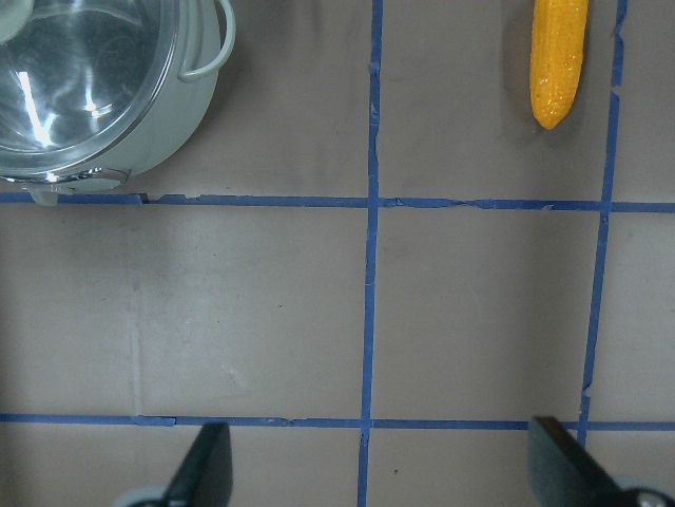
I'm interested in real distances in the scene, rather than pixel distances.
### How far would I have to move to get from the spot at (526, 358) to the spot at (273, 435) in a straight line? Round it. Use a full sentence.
The 3D distance between the spot at (526, 358) and the spot at (273, 435) comes to 0.28 metres.

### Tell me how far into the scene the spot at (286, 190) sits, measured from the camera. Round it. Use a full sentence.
From where the picture was taken, the spot at (286, 190) is about 0.49 metres away.

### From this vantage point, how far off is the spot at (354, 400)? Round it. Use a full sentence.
Along the camera's viewing axis, the spot at (354, 400) is 0.52 metres out.

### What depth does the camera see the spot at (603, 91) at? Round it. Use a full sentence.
From the viewpoint of this photo, the spot at (603, 91) is 0.48 metres away.

